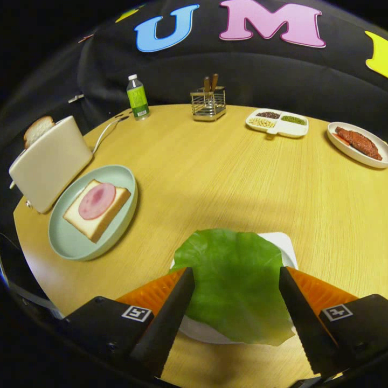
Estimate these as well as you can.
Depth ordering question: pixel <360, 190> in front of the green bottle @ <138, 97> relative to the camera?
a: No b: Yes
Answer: b
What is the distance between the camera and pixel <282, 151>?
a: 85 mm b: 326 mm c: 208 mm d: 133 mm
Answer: b
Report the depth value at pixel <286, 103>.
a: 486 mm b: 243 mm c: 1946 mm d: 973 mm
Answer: a
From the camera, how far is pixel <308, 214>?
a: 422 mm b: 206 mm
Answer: b
